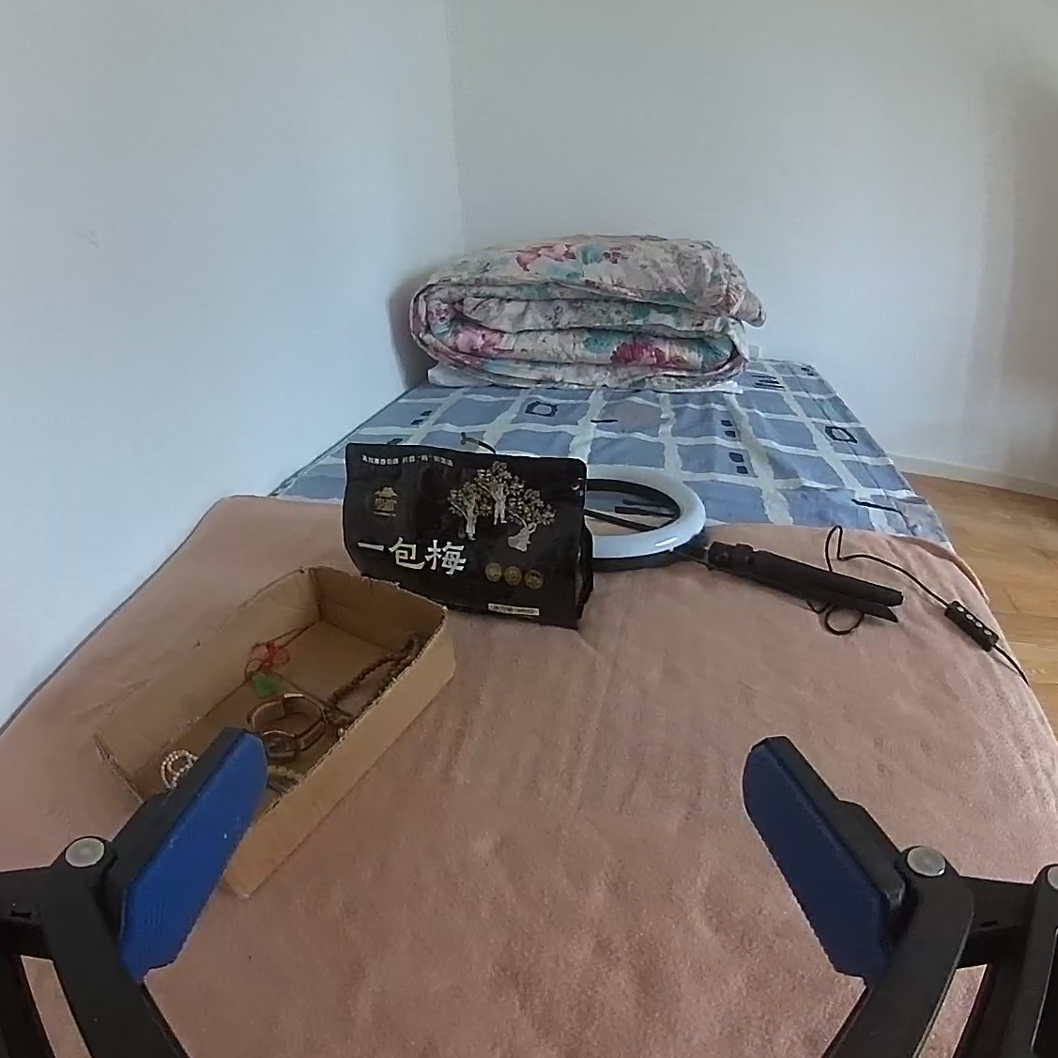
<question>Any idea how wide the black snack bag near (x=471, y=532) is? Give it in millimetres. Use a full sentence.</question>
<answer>In reality, the black snack bag near (x=471, y=532) is 144 millimetres wide.</answer>
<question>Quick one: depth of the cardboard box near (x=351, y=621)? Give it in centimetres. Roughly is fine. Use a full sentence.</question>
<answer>Along the camera's viewing axis, the cardboard box near (x=351, y=621) is 52 centimetres out.</answer>
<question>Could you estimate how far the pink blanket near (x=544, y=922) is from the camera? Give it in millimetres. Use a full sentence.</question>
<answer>The pink blanket near (x=544, y=922) appears at a camera distance of 287 millimetres.</answer>
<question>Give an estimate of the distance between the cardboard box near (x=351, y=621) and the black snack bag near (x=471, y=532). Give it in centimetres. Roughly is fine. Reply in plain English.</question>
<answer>Straight-line distance, the cardboard box near (x=351, y=621) to the black snack bag near (x=471, y=532): 14 centimetres.</answer>
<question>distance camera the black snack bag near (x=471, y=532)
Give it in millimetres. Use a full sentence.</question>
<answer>From the lens, the black snack bag near (x=471, y=532) is about 520 millimetres away.</answer>
